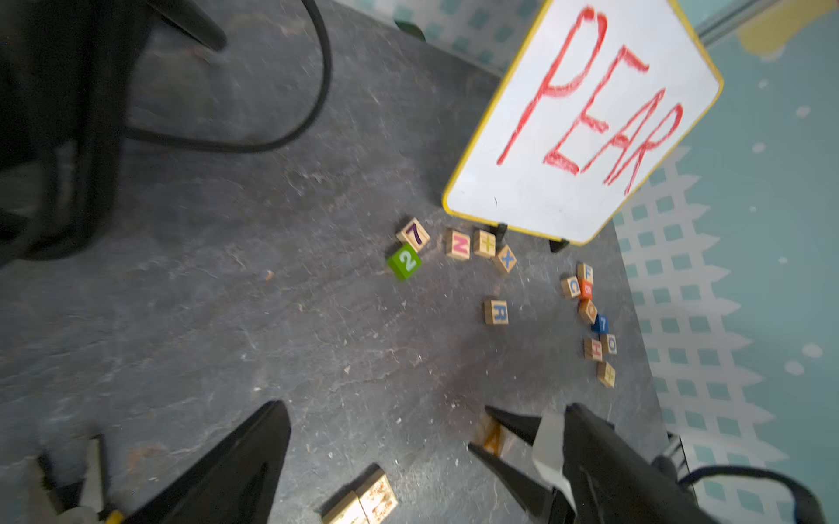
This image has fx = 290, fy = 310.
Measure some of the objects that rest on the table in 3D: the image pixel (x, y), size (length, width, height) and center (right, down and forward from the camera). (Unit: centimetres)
- wooden letter block: [483, 242]; [3.3, 2.8, 1.5]; [8.8, -2.3, 41.4] cm

